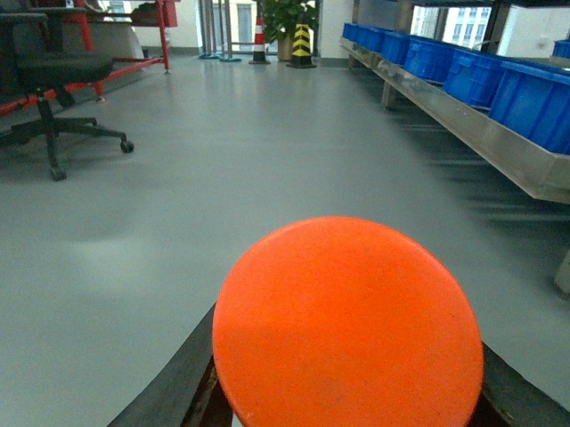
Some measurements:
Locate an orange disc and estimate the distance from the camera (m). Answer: column 348, row 324, 0.063 m
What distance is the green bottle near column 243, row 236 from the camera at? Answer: I'd need a view that shows the green bottle, and this one doesn't.
